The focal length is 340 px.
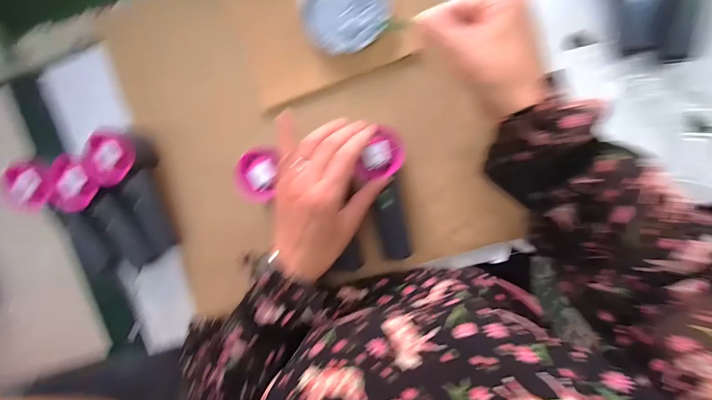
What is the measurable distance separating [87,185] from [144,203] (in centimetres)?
6.1

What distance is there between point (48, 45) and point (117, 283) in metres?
0.322

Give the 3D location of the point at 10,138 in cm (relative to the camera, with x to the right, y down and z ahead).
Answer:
(-46.3, -8.3, 45.3)

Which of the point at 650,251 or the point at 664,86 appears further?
the point at 664,86

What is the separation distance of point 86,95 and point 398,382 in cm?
48.3

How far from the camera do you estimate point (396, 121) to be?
16.72 inches

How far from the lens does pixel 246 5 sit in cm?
42.2

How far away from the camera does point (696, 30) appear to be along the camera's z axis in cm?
35.7

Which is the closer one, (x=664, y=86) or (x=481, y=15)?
(x=481, y=15)

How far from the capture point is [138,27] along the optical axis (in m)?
0.418

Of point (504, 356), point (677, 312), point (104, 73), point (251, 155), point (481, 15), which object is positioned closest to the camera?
point (504, 356)

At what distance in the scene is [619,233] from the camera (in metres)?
0.270

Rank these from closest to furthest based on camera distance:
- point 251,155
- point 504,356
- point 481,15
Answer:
1. point 504,356
2. point 481,15
3. point 251,155

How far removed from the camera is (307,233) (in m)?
0.314

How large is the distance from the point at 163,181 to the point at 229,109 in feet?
0.408

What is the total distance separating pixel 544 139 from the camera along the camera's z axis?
27.6cm

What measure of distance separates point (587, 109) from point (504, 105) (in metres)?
0.061

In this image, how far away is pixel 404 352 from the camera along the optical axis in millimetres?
242

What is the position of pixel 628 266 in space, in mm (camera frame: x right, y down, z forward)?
(217, 53, 268)

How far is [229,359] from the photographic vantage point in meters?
0.339

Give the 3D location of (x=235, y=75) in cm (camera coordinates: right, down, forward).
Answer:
(-15.5, -16.0, 43.5)

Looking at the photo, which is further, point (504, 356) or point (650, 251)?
point (650, 251)

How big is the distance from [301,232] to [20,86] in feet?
1.472
